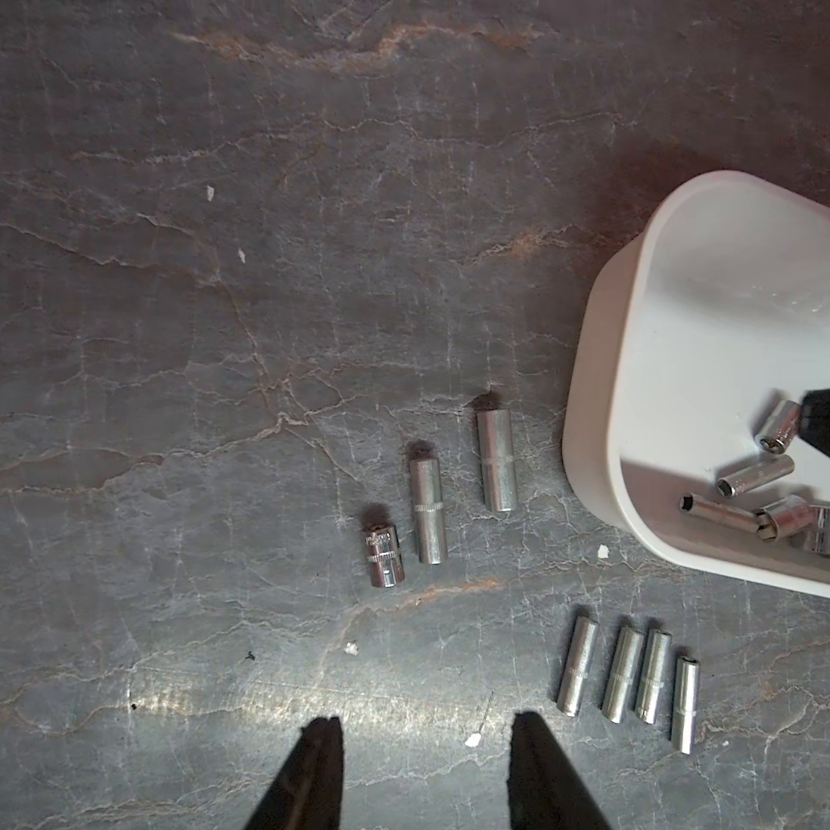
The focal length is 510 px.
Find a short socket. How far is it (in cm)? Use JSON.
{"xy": [381, 540], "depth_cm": 24.2}
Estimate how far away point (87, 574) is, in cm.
22.3
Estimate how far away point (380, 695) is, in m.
0.25
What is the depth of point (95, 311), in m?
0.22
